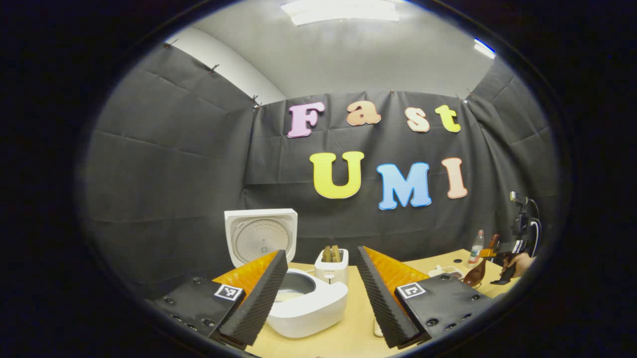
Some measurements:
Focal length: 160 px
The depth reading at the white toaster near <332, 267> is 55cm.
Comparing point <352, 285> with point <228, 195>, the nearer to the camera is point <352, 285>.
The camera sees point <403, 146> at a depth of 93cm.
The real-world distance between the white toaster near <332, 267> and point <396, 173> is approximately 73cm.
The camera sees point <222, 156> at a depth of 95cm.
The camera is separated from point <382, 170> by 95cm.
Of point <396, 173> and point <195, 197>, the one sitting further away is point <396, 173>.
